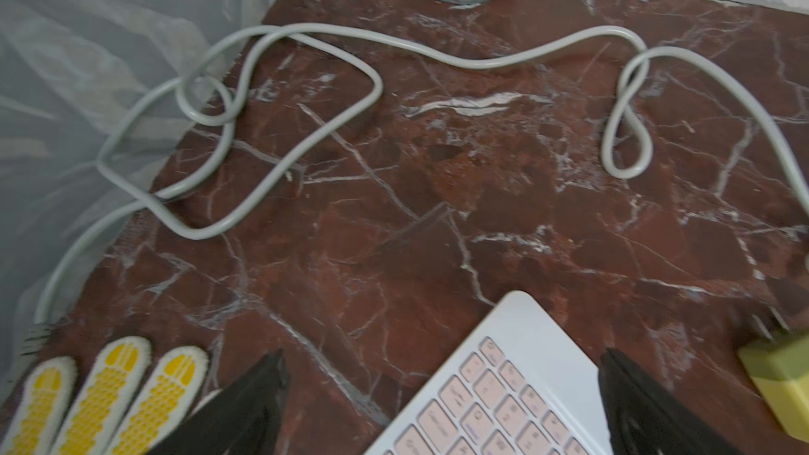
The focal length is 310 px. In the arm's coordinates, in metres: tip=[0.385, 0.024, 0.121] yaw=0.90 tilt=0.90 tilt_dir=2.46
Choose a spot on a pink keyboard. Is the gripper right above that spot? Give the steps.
Pink keyboard: pixel (485, 417)
Going straight down, the gripper lands at: (440, 353)
Offset right in the picture ≈ 0.027 m
Offset up in the picture ≈ -0.032 m
Picture right, in the arm's axes = (cos(yaw), sin(yaw)) = (cos(0.90), sin(0.90)) = (0.622, 0.783)
Picture up, in the arm's axes = (-sin(yaw), cos(yaw)) = (-0.783, 0.622)
Move = offset right * picture right + offset up * picture up = 0.027 * (0.622, 0.783) + (-0.032) * (-0.783, 0.622) = (0.042, 0.001) m
Goal = tip + move = (0.385, 0.024) + (0.042, 0.001) = (0.427, 0.025) m
Length of the move = sqrt(0.042^2 + 0.001^2) = 0.042 m
Lined up (within 0.02 m)? 0.042 >= 0.02, so no
